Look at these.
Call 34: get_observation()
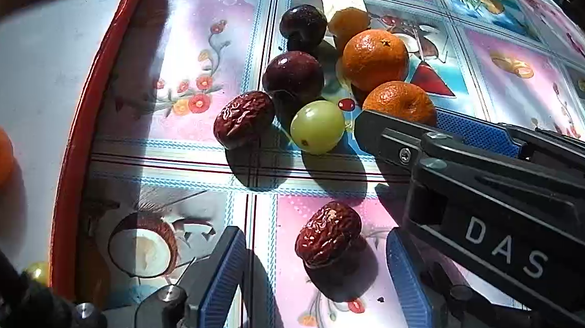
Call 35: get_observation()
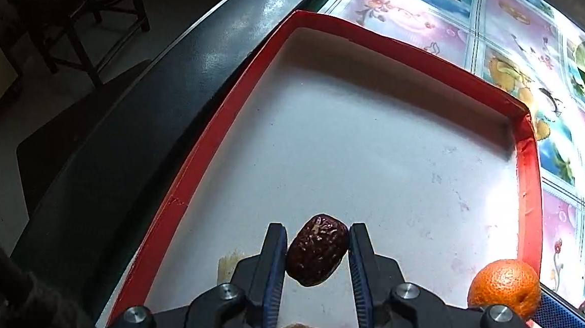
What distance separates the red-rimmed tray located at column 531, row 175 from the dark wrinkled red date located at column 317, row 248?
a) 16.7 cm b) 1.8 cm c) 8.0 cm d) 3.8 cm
a
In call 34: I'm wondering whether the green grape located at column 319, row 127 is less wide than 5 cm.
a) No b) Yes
b
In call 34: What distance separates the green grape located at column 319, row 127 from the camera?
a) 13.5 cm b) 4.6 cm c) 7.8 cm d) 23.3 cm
a
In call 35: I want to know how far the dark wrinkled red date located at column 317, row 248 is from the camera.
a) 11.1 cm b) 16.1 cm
a
